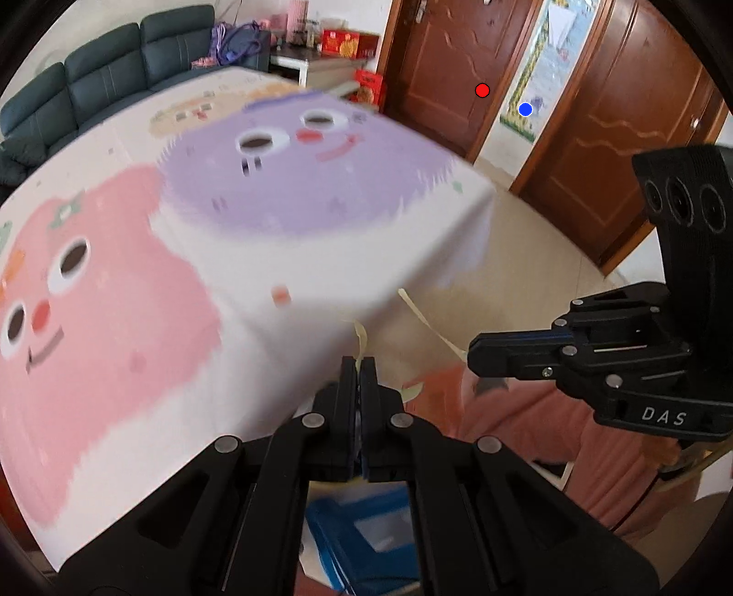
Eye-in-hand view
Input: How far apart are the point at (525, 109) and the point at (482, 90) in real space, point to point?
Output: 0.43m.
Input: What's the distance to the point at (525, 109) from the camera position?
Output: 1.27m.
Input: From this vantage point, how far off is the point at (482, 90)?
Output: 1.52m.
